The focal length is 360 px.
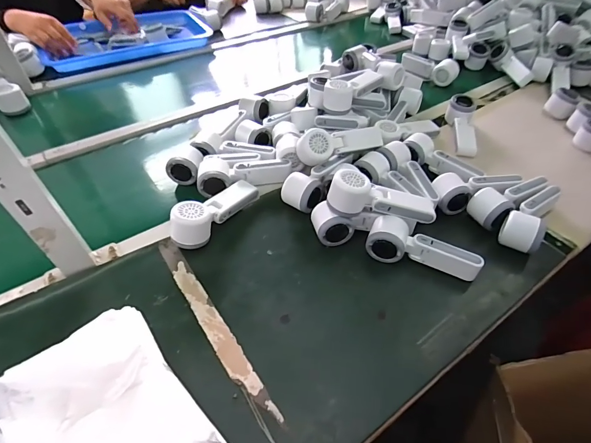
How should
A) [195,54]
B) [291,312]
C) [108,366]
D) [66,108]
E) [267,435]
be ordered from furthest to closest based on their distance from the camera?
[66,108]
[195,54]
[291,312]
[267,435]
[108,366]

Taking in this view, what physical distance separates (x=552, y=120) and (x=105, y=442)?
3.282 ft

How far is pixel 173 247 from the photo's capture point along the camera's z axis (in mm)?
584

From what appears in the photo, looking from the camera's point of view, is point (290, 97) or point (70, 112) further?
point (70, 112)

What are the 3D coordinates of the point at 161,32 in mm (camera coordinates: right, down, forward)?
(-417, -595, 1174)

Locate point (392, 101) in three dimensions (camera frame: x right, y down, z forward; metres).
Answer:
(0.229, -0.281, 0.829)

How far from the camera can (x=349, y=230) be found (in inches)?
21.98

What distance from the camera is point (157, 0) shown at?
4.698 feet

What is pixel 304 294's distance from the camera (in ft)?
1.689

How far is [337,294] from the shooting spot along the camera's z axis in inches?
20.00

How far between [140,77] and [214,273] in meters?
0.901

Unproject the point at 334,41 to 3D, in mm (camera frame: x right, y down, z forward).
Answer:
(152, -687, 1373)

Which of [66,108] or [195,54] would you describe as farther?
[66,108]

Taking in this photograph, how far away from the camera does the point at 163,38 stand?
45.57 inches

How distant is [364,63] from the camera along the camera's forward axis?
898 millimetres

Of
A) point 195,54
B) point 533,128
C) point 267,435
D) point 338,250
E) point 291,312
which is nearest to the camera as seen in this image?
point 267,435

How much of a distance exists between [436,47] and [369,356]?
95.6cm

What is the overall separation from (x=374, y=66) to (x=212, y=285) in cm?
61.1

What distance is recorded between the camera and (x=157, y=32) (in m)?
1.161

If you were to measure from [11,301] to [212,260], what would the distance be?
26.3cm

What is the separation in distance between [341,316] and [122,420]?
0.876 feet

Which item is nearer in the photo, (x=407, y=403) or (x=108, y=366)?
(x=108, y=366)

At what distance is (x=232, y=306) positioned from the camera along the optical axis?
50.6cm
